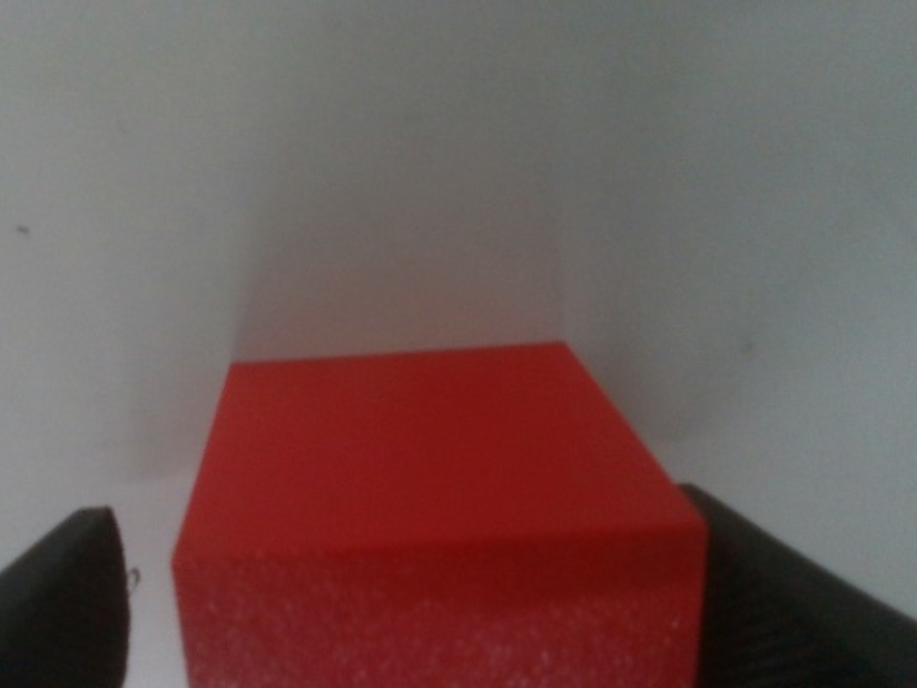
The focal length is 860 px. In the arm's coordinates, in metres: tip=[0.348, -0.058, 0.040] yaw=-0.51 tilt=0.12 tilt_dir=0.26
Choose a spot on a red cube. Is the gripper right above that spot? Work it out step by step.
Red cube: at (436, 507)
Going straight down, the gripper lands at: (394, 570)
Offset right in the image ≈ 0.002 m
Offset up in the image ≈ 0.018 m
Image right, in the arm's axes = (cos(yaw), sin(yaw)) = (cos(-0.51), sin(-0.51)) = (0.873, -0.488)
Image up, in the arm's axes = (-sin(yaw), cos(yaw)) = (0.488, 0.873)
Move = offset right · image right + offset up · image up = 0.002 · (0.873, -0.488) + 0.018 · (0.488, 0.873) = (0.011, 0.015) m
New position = tip + move = (0.348, -0.058) + (0.011, 0.015) = (0.359, -0.043) m
Distance to move = √(0.011² + 0.015²) = 0.019 m
Lined up (within 0.02 m)? 0.019 < 0.02, so yes
